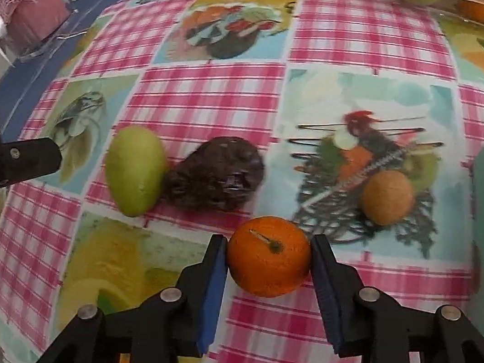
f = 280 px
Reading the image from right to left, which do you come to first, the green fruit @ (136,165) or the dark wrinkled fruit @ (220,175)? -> The dark wrinkled fruit.
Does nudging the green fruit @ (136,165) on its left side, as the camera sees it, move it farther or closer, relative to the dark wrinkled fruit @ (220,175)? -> Closer.
